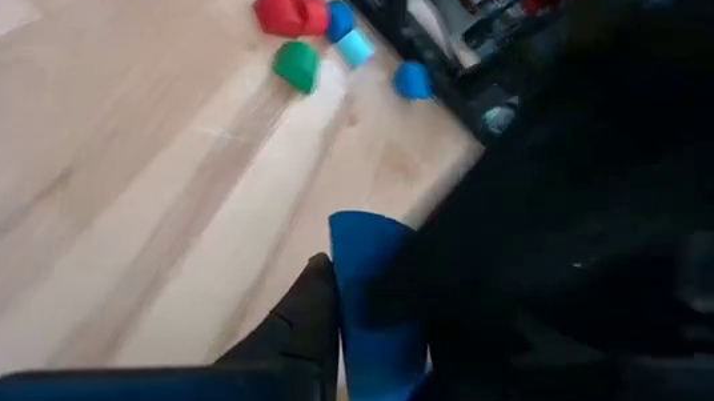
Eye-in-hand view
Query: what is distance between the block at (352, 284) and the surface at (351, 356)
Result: Approx. 15 millimeters.
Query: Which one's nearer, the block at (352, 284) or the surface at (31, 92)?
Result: The block at (352, 284).
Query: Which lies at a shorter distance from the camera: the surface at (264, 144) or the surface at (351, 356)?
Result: The surface at (351, 356).
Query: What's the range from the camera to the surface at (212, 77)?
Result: Approx. 288 millimeters.
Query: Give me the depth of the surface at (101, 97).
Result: Approx. 227 millimeters.
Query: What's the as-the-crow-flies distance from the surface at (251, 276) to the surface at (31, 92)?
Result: Approx. 147 millimeters.
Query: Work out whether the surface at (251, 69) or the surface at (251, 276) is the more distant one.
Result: The surface at (251, 69).
